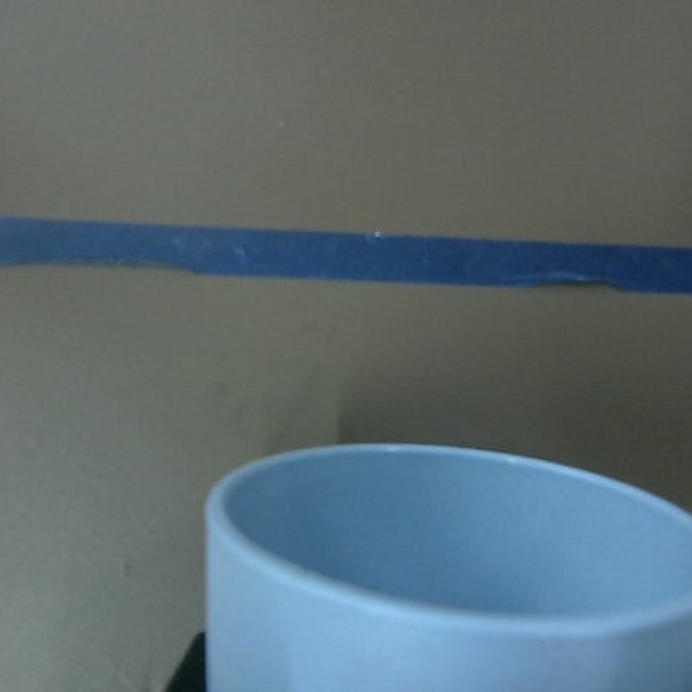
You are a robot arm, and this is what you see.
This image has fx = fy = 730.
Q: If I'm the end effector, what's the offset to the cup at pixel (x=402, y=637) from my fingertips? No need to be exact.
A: Left: 0.01 metres, up: 0.03 metres, back: 0.07 metres.
